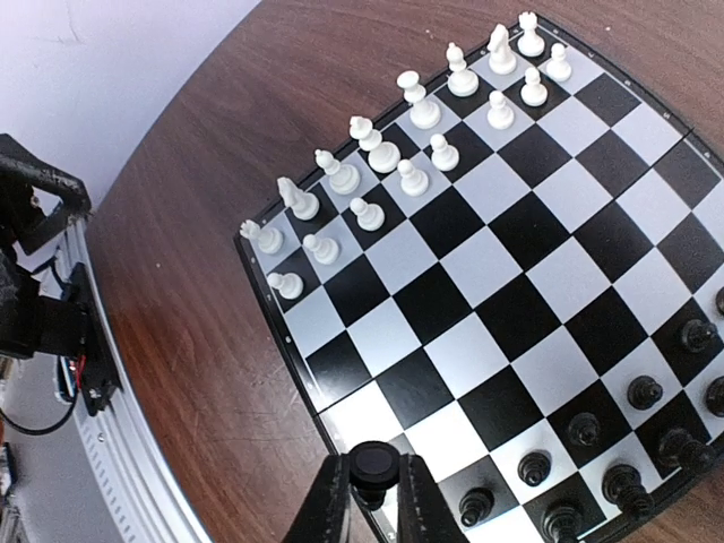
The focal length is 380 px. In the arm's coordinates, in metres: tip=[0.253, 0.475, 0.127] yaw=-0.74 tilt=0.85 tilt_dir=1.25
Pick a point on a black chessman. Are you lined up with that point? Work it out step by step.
Black chessman: pixel (622, 487)
Going straight down, the gripper lands at: (374, 474)
Offset right in the picture ≈ 0.079 m
Offset up in the picture ≈ -0.028 m
Picture right, in the arm's axes = (cos(yaw), sin(yaw)) = (cos(-0.74), sin(-0.74)) = (0.738, -0.674)
Picture up, in the arm's axes = (-sin(yaw), cos(yaw)) = (0.674, 0.738)
Move = offset right × picture right + offset up × picture up = 0.079 × (0.738, -0.674) + (-0.028) × (0.674, 0.738) = (0.039, -0.074) m
New position = tip + move = (0.253, 0.475) + (0.039, -0.074) = (0.292, 0.401) m
Length of the move = √(0.039² + (-0.074)²) = 0.084 m
Lined up (within 0.02 m)? 0.084 ≥ 0.02, so no
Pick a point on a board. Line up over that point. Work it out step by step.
Board: pixel (514, 293)
Going straight down, the gripper lands at: (374, 474)
Offset right in the picture ≈ 0.034 m
Offset up in the picture ≈ 0.068 m
Picture right, in the arm's axes = (cos(yaw), sin(yaw)) = (cos(-0.74), sin(-0.74)) = (0.738, -0.674)
Picture up, in the arm's axes = (-sin(yaw), cos(yaw)) = (0.674, 0.738)
Move = offset right × picture right + offset up × picture up = 0.034 × (0.738, -0.674) + 0.068 × (0.674, 0.738) = (0.071, 0.027) m
New position = tip + move = (0.253, 0.475) + (0.071, 0.027) = (0.324, 0.502) m
Length of the move = √(0.071² + 0.027²) = 0.076 m
Lined up before the move (within 0.02 m)? 0.076 ≥ 0.02, so no
